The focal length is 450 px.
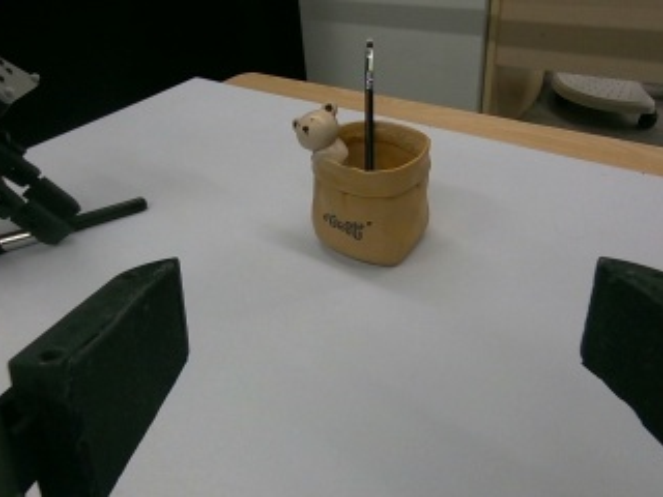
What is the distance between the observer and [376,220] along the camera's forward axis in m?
0.29

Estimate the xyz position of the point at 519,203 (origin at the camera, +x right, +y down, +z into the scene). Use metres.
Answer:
(0.149, -0.036, 0.353)

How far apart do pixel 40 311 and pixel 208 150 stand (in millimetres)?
240

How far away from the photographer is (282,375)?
254mm

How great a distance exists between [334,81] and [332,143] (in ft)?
5.21

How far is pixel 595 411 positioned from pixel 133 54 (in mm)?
1381

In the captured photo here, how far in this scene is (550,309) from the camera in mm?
267

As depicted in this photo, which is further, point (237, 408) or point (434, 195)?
point (434, 195)

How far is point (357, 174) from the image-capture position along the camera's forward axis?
271 millimetres

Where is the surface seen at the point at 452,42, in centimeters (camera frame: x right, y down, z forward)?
(39.2, -66.6, 143.6)

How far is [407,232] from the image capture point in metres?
0.30

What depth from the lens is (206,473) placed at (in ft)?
0.71

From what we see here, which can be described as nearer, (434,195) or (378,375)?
(378,375)

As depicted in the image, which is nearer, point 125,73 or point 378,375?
point 378,375

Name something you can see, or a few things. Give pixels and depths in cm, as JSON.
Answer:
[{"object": "tan pouch holder", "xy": [367, 197], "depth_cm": 27.9}]

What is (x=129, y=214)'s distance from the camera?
0.41 metres

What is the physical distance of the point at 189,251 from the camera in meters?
0.35

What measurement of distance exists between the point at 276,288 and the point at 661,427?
252 mm
